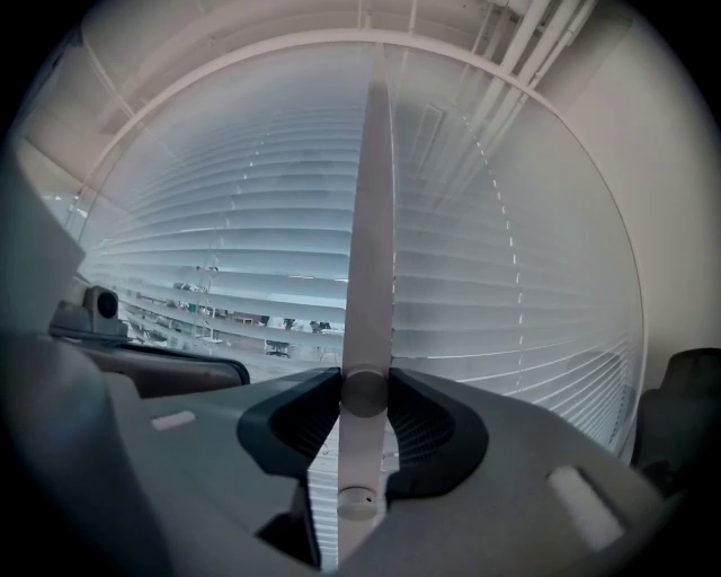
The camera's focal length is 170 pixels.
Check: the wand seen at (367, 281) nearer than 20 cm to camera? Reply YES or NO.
YES.
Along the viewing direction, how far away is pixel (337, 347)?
14.5 cm.
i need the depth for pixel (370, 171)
11.9 cm.
